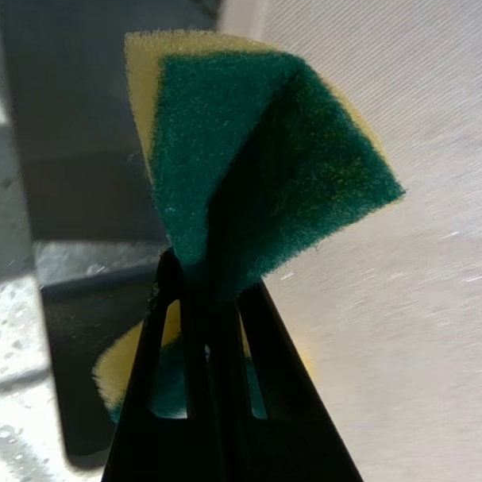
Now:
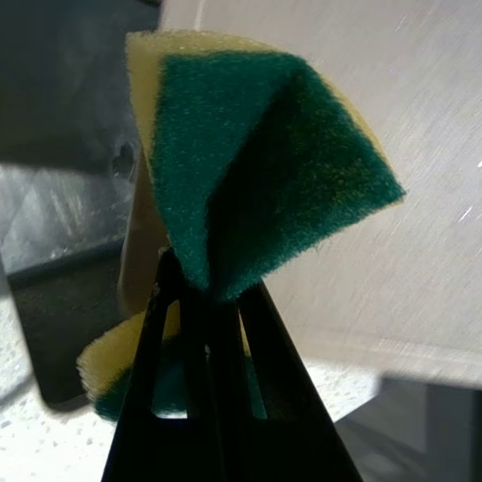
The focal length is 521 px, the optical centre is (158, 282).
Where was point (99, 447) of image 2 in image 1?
hidden
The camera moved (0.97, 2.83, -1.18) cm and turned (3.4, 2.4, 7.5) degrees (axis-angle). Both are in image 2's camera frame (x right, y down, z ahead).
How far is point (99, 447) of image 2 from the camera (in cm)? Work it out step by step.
Match in image 1: hidden, so can't triangulate
Depth ≈ 27.7 cm
